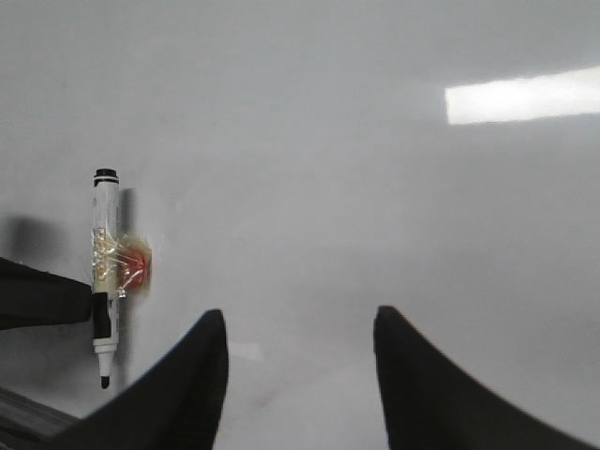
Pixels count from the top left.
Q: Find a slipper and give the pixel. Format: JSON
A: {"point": null}
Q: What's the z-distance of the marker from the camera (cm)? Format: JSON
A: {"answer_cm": 31.0}
